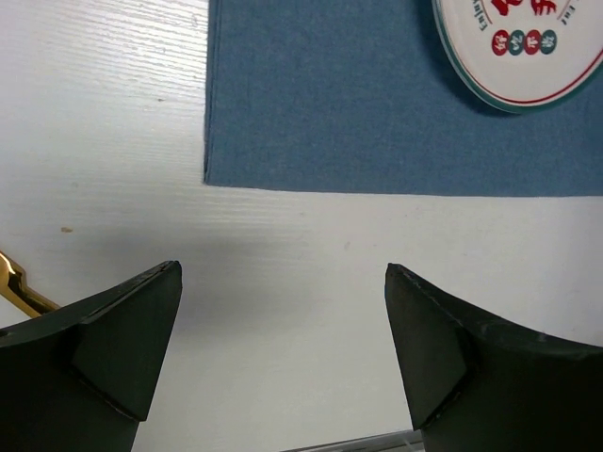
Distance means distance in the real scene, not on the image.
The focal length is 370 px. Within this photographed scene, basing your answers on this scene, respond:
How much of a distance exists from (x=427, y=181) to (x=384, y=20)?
0.12m

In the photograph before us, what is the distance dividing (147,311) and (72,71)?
0.17 m

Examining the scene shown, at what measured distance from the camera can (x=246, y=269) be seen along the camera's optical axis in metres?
0.28

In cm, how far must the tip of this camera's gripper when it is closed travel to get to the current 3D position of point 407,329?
5.4

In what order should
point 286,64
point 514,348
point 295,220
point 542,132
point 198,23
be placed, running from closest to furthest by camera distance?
point 514,348
point 198,23
point 286,64
point 295,220
point 542,132

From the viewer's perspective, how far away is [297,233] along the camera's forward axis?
28.2cm

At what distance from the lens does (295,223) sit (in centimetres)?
27.9

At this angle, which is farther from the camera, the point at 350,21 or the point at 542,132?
the point at 542,132

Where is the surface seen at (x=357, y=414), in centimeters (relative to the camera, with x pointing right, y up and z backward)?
(6.1, -18.0, -35.7)

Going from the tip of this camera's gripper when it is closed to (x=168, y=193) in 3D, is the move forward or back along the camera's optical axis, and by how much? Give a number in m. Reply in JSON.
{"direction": "forward", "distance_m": 0.095}

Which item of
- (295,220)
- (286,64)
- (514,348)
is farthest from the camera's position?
(295,220)

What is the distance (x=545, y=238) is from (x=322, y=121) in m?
0.27

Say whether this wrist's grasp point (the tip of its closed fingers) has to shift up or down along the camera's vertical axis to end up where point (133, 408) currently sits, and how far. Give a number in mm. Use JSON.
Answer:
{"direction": "down", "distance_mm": 36}

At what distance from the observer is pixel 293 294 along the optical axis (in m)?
0.30

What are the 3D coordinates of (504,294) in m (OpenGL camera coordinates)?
(0.214, -0.066, -0.374)

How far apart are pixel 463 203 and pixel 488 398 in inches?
11.18

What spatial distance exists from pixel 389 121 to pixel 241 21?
0.12 m

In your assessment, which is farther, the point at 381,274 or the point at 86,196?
the point at 381,274

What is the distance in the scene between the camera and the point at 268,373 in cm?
31.1

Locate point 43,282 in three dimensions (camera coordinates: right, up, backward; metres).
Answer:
(-0.162, -0.034, -0.236)

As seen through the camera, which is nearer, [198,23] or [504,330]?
[504,330]

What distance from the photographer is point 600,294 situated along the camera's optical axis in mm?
425

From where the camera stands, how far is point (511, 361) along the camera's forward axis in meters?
0.06

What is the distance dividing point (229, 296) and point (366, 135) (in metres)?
0.16

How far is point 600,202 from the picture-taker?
38.1 cm

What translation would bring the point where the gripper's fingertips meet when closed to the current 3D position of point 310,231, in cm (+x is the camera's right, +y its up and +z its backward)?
(1.8, 1.6, -13.6)

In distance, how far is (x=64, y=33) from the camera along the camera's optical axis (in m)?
0.20
